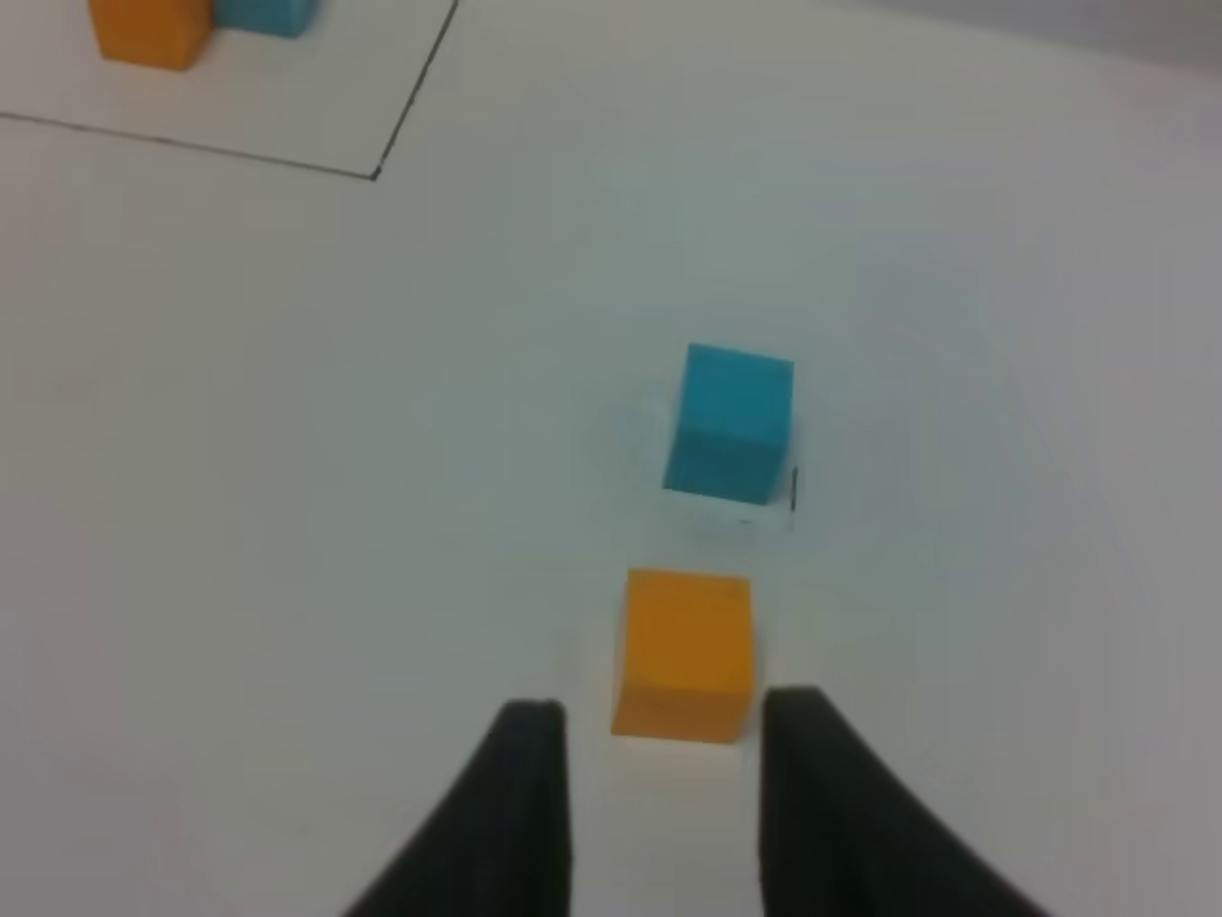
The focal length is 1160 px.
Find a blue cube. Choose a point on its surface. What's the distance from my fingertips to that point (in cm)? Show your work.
Where the fingertips would meet: at (639, 749), depth ≈ 12.0 cm
Blue cube: at (730, 426), depth ≈ 41.0 cm
Ahead = object depth - fingertip depth = 41.0 - 12.0 = 29.0 cm
Right of the fingertips ≈ 3.8 cm
Down from the fingertips ≈ -4.2 cm
Total distance = √(ahead² + right² + down²) = √(29.0² + 3.8² + (-4.2)²) = 29.5 cm
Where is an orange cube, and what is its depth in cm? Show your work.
Pixel: (686, 656)
Opposite edges: (680, 739), (697, 574)
Apparent size = √((697 - 680)² + (739 - 574)²) = 166 px
Real size ≈ 5.3 cm
Distance from the camera = focal length × real size / apparent size = 1160 × 5.3 / 166 = 37.0 cm
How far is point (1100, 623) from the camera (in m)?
0.43
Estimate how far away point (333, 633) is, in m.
0.39
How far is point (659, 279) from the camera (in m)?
0.51
